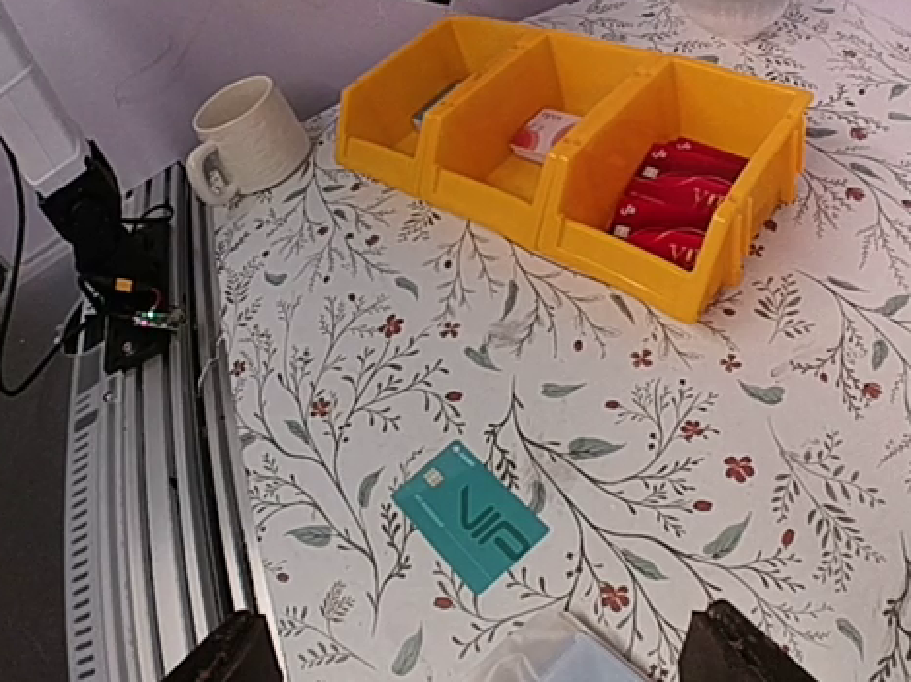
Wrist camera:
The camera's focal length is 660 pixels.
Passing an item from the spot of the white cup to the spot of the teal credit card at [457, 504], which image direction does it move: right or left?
right
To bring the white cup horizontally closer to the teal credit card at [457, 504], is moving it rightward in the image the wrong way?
no
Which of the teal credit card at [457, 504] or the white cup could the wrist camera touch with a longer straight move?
the white cup
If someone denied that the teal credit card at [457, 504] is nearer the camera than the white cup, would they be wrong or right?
wrong
